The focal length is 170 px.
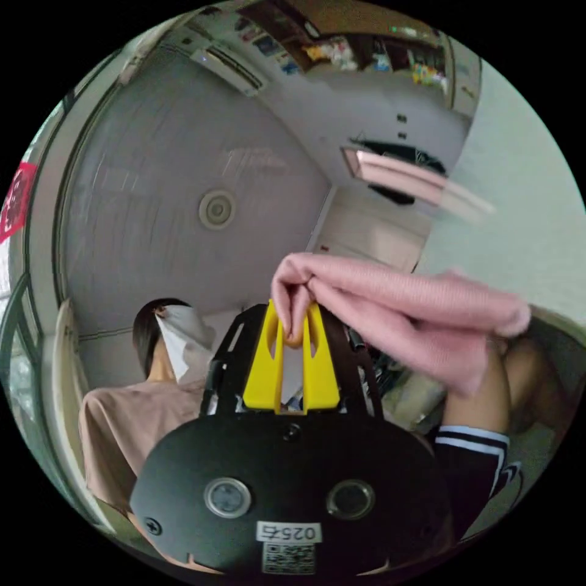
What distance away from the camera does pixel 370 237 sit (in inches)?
127.42

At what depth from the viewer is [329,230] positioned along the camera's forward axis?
12.050 ft

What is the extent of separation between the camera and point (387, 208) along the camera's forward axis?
293.3 cm

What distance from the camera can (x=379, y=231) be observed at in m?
3.110

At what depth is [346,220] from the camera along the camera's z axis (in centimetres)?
343.6

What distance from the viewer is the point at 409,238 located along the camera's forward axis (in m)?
2.828

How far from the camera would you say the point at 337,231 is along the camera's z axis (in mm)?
3569
